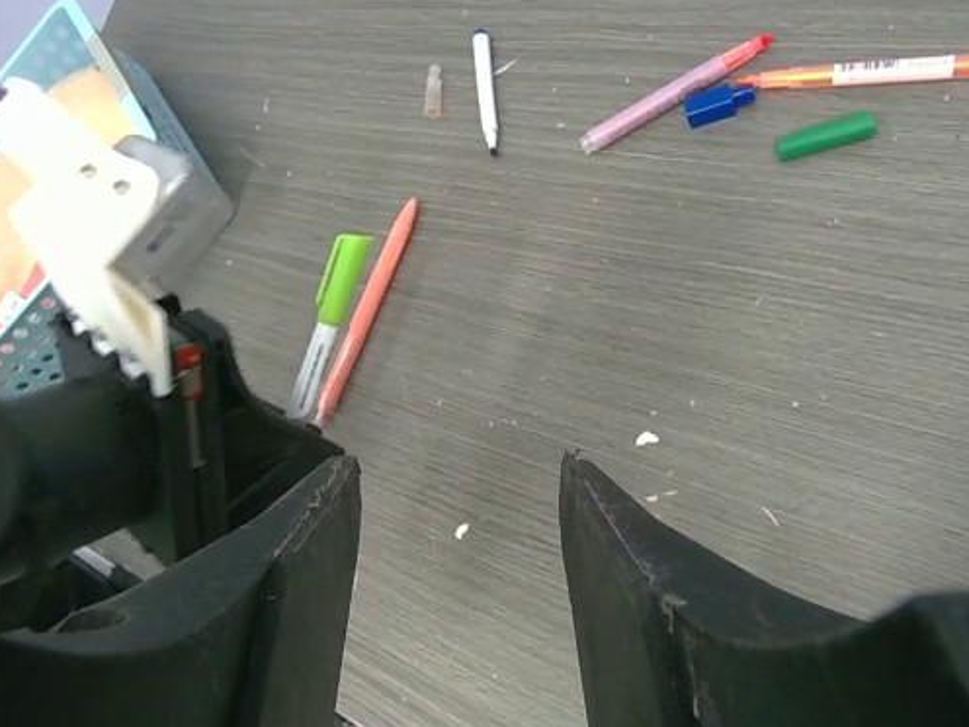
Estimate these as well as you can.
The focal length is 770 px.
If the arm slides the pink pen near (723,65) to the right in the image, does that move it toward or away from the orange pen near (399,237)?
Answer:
away from
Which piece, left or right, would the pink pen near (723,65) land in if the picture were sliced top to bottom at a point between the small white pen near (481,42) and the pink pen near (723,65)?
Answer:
right
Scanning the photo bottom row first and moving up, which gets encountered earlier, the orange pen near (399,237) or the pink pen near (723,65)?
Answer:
the orange pen
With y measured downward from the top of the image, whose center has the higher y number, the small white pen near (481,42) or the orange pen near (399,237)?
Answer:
the orange pen
